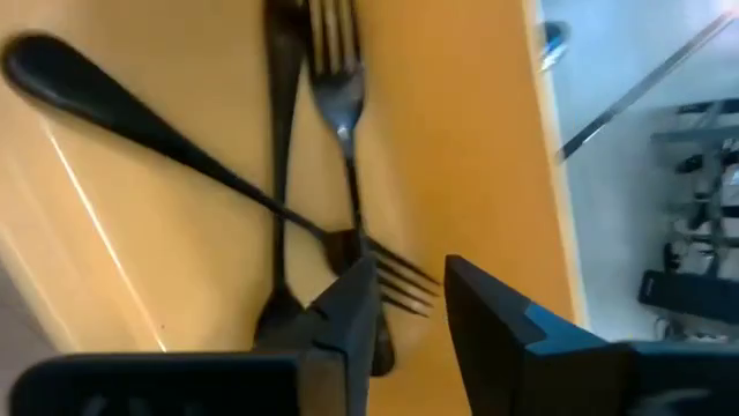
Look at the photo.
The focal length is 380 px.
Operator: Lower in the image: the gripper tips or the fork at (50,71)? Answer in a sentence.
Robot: The gripper tips are lower in the image.
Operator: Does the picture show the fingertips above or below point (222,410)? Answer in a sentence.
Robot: In the picture, the fingertips are above point (222,410).
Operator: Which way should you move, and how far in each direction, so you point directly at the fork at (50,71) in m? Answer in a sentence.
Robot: I'd say 0.100 m left and 0.055 m up.
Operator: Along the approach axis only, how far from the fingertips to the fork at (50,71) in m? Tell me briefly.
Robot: Approximately 0.013 m.
